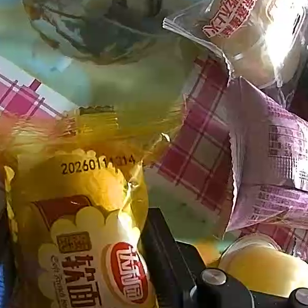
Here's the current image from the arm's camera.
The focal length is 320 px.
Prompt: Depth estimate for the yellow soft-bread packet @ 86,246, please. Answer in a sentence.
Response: Its depth is about 8.8 cm.

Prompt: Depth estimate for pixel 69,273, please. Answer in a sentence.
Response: Its depth is about 8.7 cm.

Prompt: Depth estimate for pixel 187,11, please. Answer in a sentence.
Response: Its depth is about 13.4 cm.

